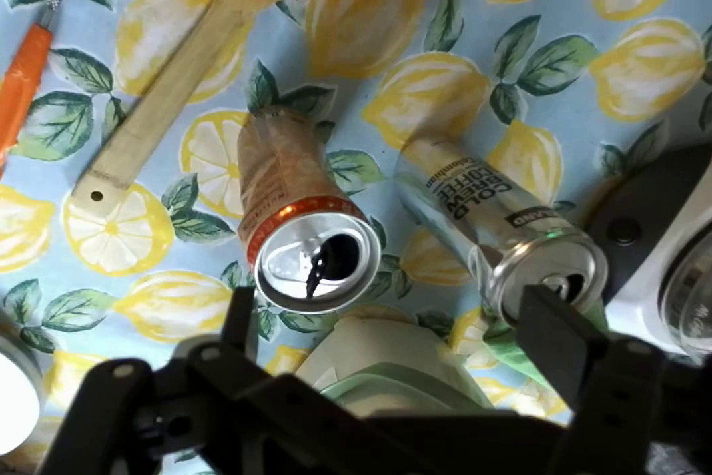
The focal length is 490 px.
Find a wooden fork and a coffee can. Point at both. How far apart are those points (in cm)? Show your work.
Wooden fork: pixel (157, 110), depth ≈ 29.9 cm
Coffee can: pixel (496, 207), depth ≈ 24.8 cm
Gap in the image plane ≈ 19.7 cm
Depth gap = 29.9 - 24.8 = 5.1 cm
Total distance = sqrt(gap in the image plane^2 + depth gap^2) = sqrt(19.7^2 + 5.1^2) = 20.3 cm
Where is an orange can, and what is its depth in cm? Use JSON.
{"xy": [298, 200], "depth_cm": 19.5}
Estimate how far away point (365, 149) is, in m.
0.343
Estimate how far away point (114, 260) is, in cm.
35.2
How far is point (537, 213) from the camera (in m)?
0.234
